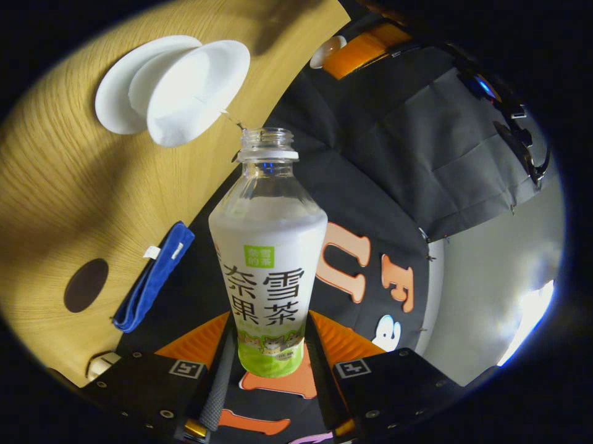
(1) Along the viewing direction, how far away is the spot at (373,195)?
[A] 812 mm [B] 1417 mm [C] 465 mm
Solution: A
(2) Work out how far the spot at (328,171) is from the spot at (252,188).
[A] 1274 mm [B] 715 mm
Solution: B
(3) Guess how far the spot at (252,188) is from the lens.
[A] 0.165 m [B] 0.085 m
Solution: B
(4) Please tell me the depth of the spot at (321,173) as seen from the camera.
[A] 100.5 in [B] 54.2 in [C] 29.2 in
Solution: C
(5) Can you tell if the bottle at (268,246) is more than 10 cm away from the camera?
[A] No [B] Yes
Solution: A
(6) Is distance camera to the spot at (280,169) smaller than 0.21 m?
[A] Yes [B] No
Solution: A
